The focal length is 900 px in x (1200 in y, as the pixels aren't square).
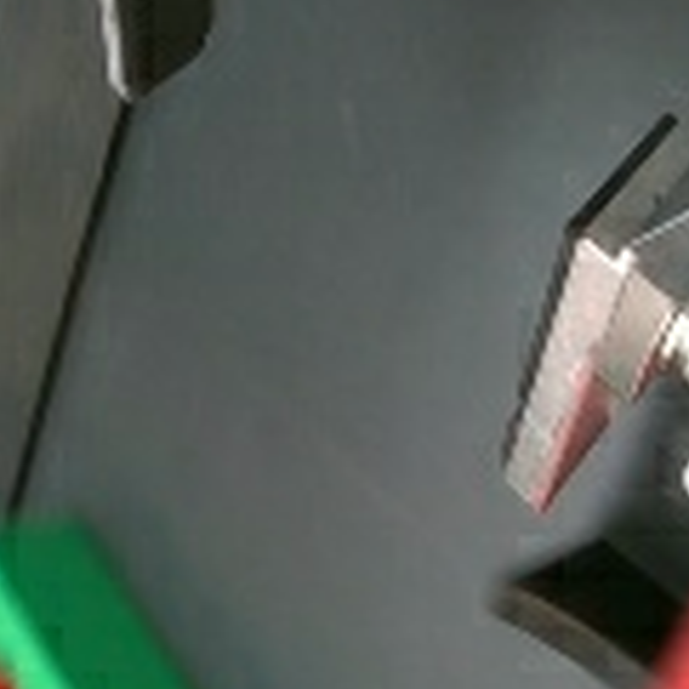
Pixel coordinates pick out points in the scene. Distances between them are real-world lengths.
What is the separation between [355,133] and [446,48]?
0.04m

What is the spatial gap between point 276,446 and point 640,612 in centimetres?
13.5

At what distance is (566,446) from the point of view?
129 mm

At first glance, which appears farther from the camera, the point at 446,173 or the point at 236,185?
the point at 236,185

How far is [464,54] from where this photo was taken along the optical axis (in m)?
0.28

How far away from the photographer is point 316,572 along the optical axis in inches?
11.73

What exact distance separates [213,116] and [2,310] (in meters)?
0.10

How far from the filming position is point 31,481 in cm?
37.2

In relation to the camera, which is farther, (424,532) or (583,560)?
(424,532)

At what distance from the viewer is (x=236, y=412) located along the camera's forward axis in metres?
0.32

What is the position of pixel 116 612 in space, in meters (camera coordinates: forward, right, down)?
(0.334, -0.087, 0.077)

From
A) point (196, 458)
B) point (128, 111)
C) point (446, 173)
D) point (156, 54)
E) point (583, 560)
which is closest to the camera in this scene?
point (156, 54)

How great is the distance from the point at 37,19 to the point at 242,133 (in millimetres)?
83

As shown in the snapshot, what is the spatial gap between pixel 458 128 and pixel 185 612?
0.16 m

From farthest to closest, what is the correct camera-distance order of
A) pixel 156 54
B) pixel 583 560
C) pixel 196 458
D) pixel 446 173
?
pixel 196 458 → pixel 446 173 → pixel 583 560 → pixel 156 54

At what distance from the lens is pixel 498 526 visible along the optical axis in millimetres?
266

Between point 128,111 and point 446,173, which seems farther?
point 128,111

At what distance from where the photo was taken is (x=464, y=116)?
27.4cm

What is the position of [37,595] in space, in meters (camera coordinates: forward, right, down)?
(0.315, -0.112, 0.069)

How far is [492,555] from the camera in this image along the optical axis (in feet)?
0.88

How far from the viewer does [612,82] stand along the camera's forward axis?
0.25 meters

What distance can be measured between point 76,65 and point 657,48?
20.2 centimetres

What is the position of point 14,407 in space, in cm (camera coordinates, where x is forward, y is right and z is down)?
(35.8, -13.6, 1.9)
